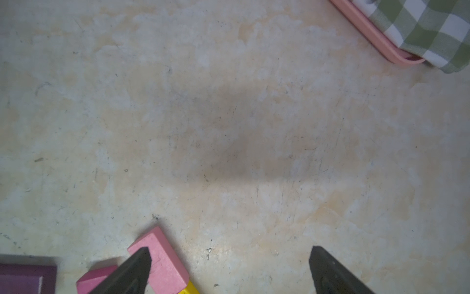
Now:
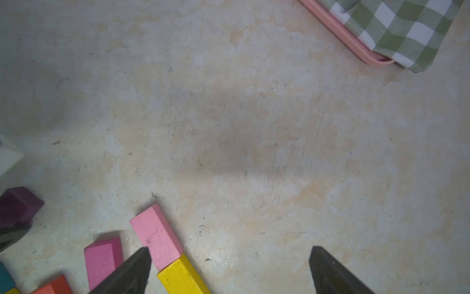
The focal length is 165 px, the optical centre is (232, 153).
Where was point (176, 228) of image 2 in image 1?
[180, 252]
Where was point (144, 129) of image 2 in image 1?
[141, 142]
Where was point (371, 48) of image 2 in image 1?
[399, 45]
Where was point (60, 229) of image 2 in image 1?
[47, 258]
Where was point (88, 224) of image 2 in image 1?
[80, 251]
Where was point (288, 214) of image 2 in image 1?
[304, 232]
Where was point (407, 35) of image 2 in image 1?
[441, 30]
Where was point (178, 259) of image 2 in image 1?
[184, 288]
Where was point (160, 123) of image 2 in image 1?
[159, 134]
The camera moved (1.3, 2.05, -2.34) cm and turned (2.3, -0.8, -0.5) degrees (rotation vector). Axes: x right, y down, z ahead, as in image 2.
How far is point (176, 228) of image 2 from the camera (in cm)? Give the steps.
Same point in image 1: (180, 252)
Lens distortion: small, but non-square pixels can throw off triangulation
Estimated depth ≈ 18.8 cm
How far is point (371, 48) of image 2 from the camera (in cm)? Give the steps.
Same point in image 1: (399, 45)
Lens distortion: small, but non-square pixels can throw off triangulation
Estimated depth ≈ 20.6 cm
